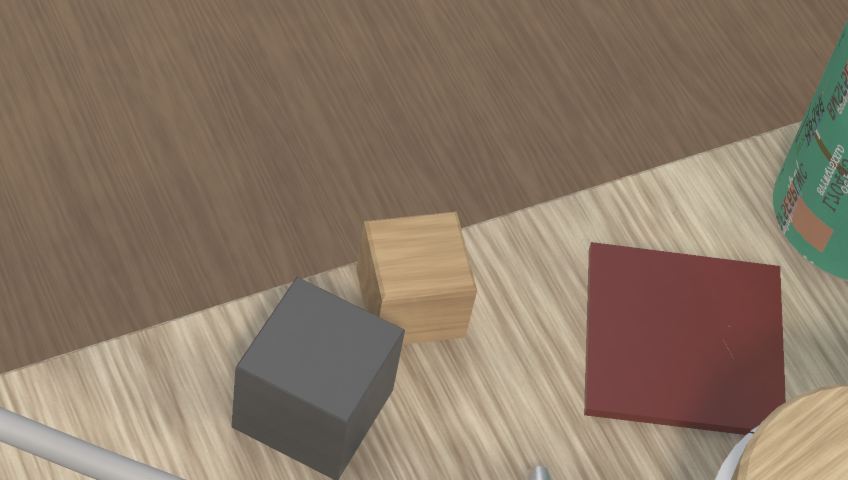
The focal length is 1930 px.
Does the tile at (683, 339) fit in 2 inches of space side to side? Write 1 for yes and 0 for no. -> 0
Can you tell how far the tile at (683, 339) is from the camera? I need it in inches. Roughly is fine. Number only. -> 27
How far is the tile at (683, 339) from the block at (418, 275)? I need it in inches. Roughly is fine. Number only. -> 4
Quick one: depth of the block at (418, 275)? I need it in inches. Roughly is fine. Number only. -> 26
